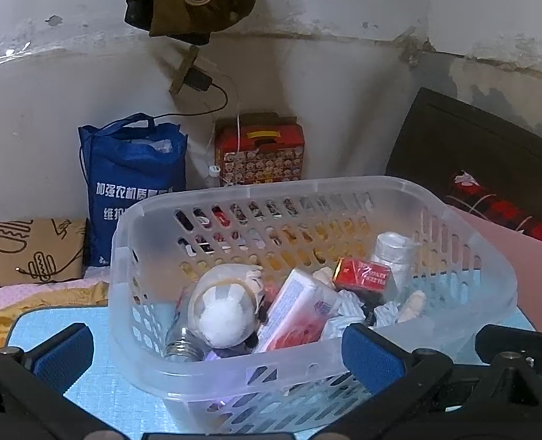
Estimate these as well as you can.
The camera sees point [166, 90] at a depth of 95.2 centimetres.
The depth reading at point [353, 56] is 115.1 centimetres.
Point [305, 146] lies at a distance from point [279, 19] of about 42.0 centimetres.
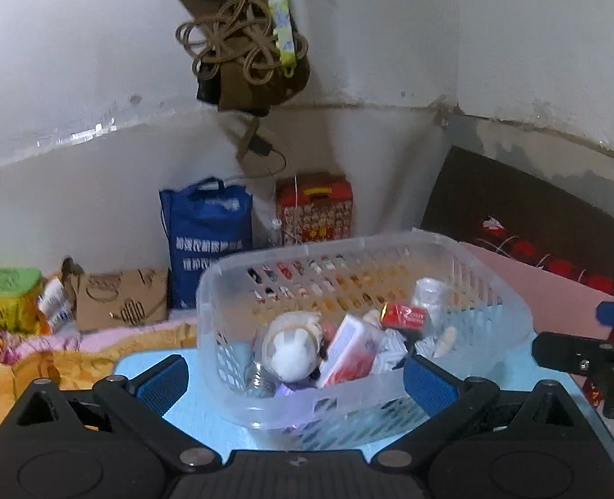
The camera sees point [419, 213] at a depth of 141.8 centimetres.
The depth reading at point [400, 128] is 118.7 centimetres.
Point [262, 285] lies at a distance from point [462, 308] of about 22.8 centimetres.
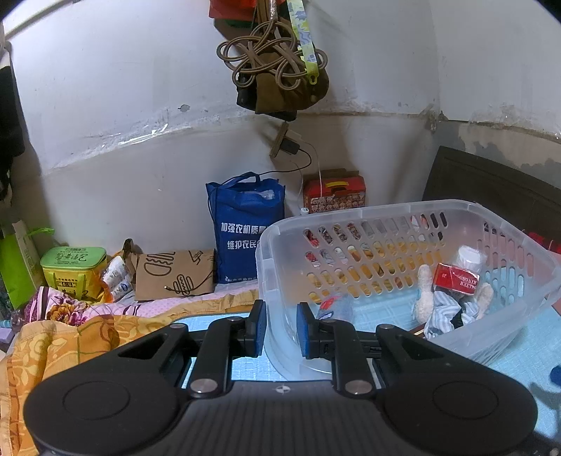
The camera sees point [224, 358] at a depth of 7.3 centimetres.
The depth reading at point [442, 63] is 86.8 centimetres.
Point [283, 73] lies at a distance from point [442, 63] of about 97.8 centimetres.
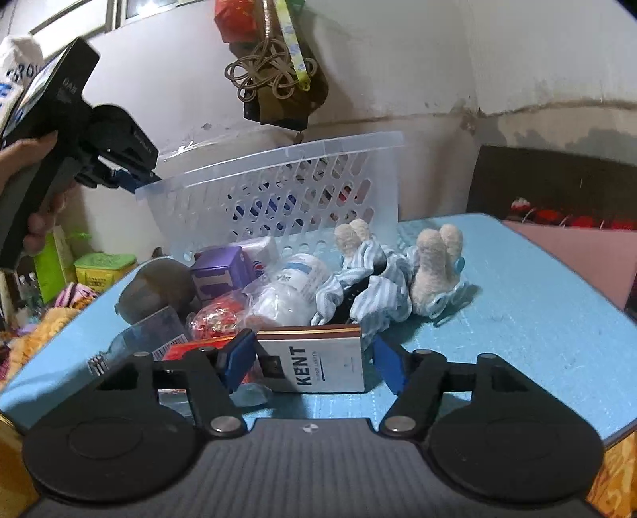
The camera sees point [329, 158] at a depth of 23.7 centimetres.
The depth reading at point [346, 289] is 19.5 centimetres.
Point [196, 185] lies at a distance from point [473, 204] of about 126.8 centimetres.
